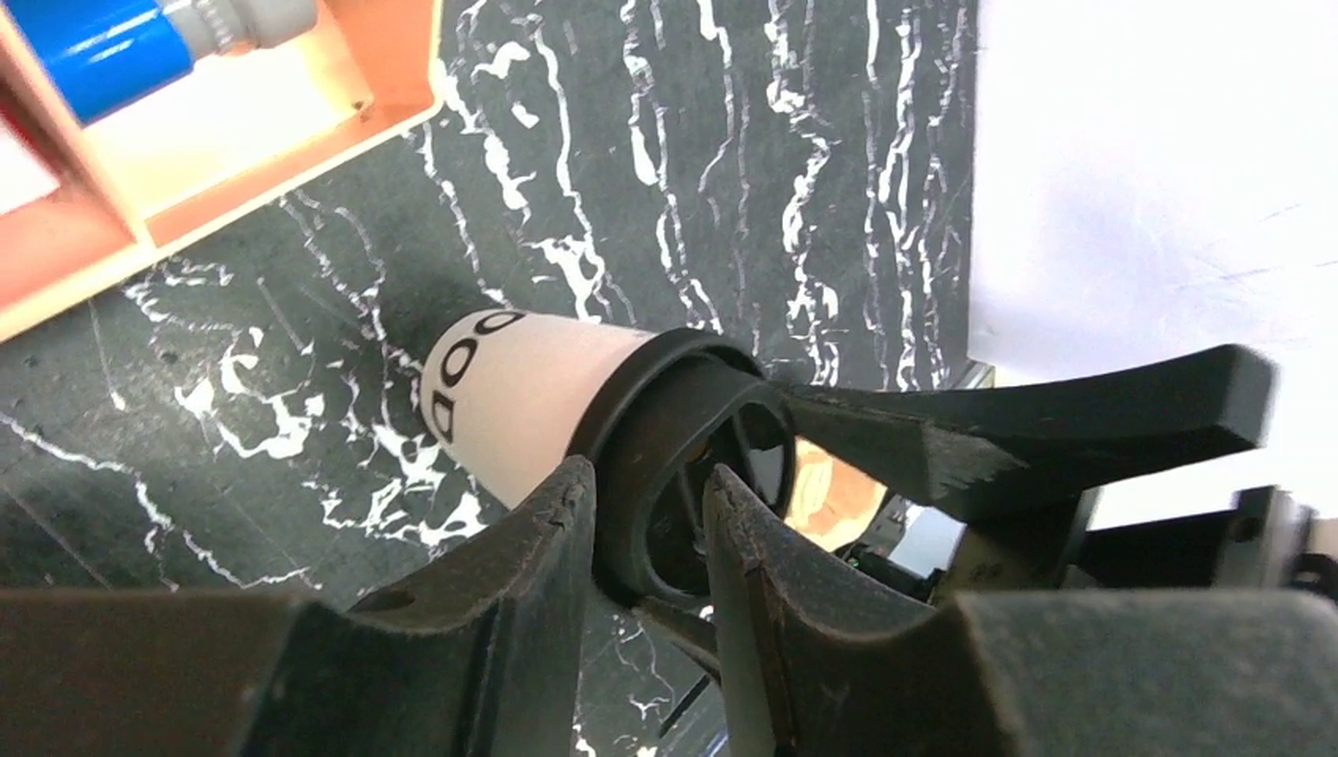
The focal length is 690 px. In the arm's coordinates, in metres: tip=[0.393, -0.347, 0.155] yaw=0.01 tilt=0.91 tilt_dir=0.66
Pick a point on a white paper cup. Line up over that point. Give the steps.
White paper cup: at (518, 369)
Where the gripper would land: (370, 334)
Offset right in the image ≈ 0.016 m
Offset up in the image ≈ 0.000 m
Image right, in the arm's axes = (cos(yaw), sin(yaw)) = (cos(0.01), sin(0.01)) = (1.000, 0.010)
Image up, in the arm's axes = (-sin(yaw), cos(yaw)) = (-0.010, 1.000)
Move = offset right × image right + offset up × image up = 0.016 × (1.000, 0.010) + 0.000 × (-0.010, 1.000) = (0.016, 0.000) m
Goal = tip + move = (0.393, -0.347) + (0.016, 0.000) = (0.409, -0.347) m
Length of the move = √(0.016² + 0.000²) = 0.016 m
Lined up already (within 0.02 m)? 0.016 < 0.02, so yes
